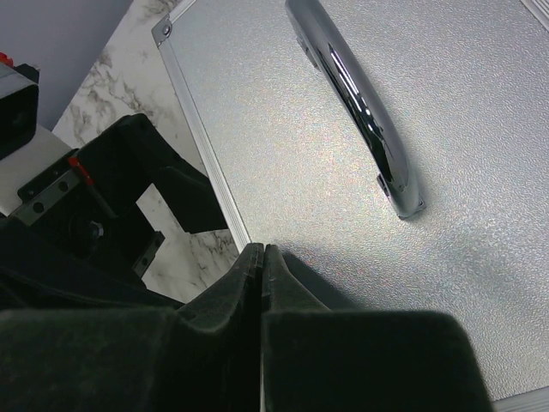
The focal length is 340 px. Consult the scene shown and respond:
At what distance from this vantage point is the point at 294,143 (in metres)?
0.156

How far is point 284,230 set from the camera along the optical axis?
152 mm

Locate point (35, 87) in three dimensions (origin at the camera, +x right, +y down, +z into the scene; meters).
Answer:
(-0.123, -0.062, 0.169)

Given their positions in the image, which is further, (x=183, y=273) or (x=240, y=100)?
(x=183, y=273)

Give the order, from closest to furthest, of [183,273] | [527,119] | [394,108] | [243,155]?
[527,119]
[394,108]
[243,155]
[183,273]

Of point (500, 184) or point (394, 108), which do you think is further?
point (394, 108)

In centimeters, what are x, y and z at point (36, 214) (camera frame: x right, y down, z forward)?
(-13.1, 0.3, 18.0)

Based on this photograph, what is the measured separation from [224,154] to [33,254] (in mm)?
100

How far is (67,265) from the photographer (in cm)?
16.2

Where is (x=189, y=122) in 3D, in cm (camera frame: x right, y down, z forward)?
(-4.9, -4.8, 18.6)

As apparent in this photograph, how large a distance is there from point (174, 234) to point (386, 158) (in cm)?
33.3

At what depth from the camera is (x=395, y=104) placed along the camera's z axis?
5.38 inches

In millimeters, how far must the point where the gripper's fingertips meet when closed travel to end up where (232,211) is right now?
29

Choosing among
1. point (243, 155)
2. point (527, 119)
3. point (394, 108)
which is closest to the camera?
point (527, 119)

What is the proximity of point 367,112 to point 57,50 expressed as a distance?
58.0cm

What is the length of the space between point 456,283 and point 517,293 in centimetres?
1.8

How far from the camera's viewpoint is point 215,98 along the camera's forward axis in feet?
0.588

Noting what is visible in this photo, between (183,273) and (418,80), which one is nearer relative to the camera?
(418,80)

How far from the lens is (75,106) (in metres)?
0.510

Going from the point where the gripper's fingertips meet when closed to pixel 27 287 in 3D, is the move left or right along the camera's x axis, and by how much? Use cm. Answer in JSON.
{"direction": "left", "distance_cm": 11.0}

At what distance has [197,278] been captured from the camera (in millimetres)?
370

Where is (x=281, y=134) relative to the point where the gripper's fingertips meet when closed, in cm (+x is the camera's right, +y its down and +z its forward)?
(0.8, -5.5, 1.0)

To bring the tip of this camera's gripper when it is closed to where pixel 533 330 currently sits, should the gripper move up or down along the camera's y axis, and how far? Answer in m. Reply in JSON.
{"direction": "down", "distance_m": 0.020}

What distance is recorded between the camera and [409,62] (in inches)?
5.32

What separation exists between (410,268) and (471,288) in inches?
0.83

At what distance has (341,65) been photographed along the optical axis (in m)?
0.094

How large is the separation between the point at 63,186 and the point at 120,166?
0.127 ft
